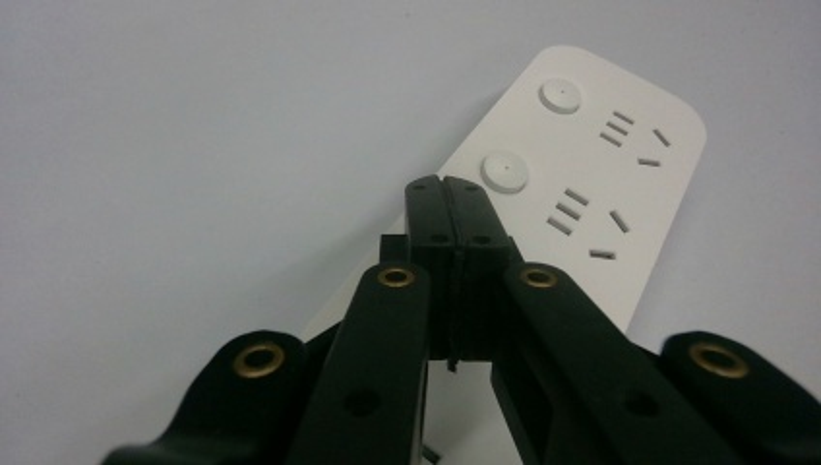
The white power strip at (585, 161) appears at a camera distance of 13.7 cm.
